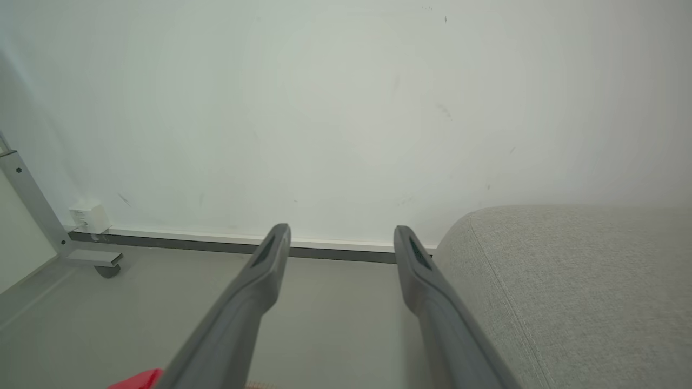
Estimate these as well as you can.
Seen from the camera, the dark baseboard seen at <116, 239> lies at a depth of 0.859 metres.
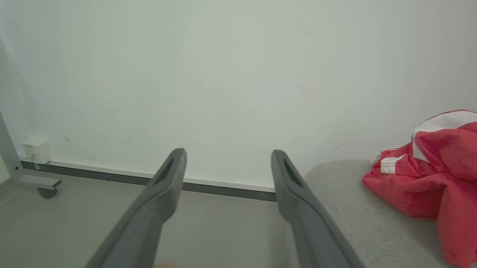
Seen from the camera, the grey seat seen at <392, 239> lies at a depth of 0.276 metres.
